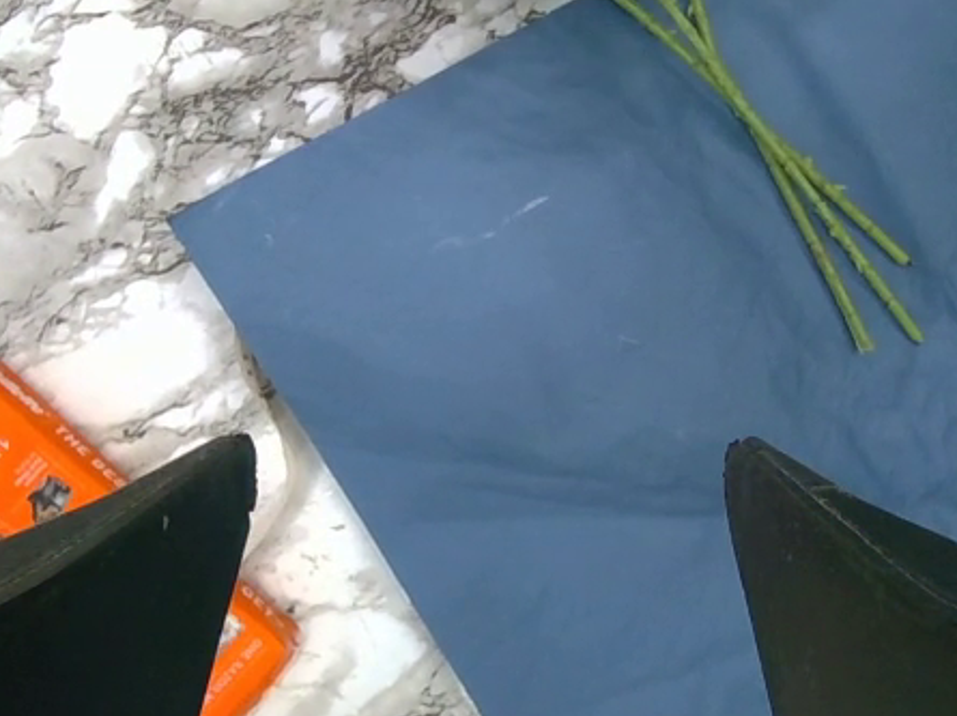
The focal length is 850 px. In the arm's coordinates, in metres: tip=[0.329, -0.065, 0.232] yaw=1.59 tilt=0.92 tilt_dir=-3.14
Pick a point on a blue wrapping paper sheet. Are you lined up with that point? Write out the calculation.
Blue wrapping paper sheet: at (527, 287)
Where the gripper would land if lowered vertically: (496, 414)
Gap right in the picture ≈ 0.014 m
Gap up in the picture ≈ 0.054 m
Picture right, in the arm's axes = (cos(yaw), sin(yaw)) = (cos(1.59), sin(1.59)) = (-0.019, 1.000)
Picture up, in the arm's axes = (-sin(yaw), cos(yaw)) = (-1.000, -0.019)
Move = gap right * picture right + gap up * picture up = 0.014 * (-0.019, 1.000) + 0.054 * (-1.000, -0.019) = (-0.054, 0.013) m
New position = tip + move = (0.329, -0.065) + (-0.054, 0.013) = (0.275, -0.052) m
Length of the move = sqrt((-0.054)^2 + 0.013^2) = 0.056 m
Lined up (within 0.02 m)? 0.056 >= 0.02, so no
